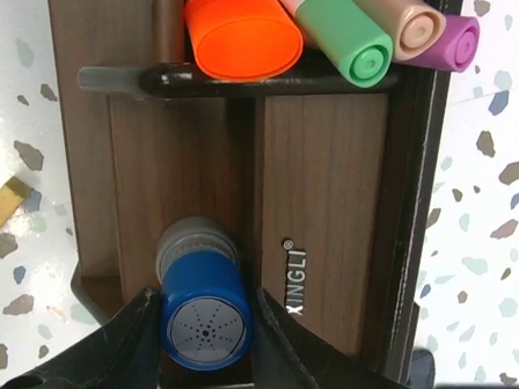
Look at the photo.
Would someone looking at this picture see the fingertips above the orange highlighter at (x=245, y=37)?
No.

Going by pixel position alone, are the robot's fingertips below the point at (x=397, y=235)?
Yes.

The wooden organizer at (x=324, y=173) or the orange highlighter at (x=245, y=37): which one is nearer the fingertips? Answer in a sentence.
Considering the wooden organizer at (x=324, y=173) and the orange highlighter at (x=245, y=37), the one nearest the gripper tips turns out to be the wooden organizer.

